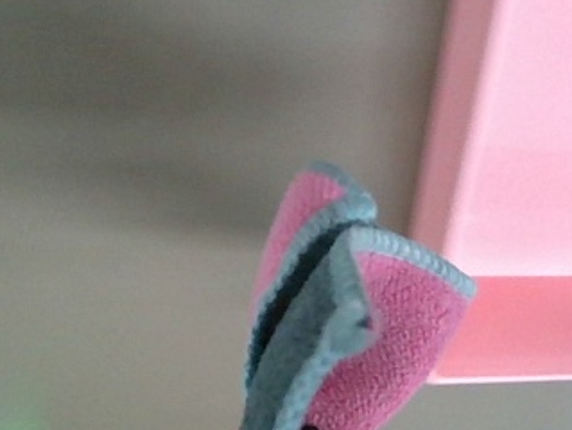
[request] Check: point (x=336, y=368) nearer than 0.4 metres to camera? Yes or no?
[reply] yes
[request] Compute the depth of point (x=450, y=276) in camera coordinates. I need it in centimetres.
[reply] Its depth is about 17.4 centimetres.
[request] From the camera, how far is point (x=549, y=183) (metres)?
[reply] I'd estimate 0.479 metres.
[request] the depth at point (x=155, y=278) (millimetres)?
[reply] Roughly 506 millimetres from the viewpoint.
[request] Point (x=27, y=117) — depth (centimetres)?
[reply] I'd say 43.2 centimetres.
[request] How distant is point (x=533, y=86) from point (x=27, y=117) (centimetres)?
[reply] Straight line: 31.8 centimetres.
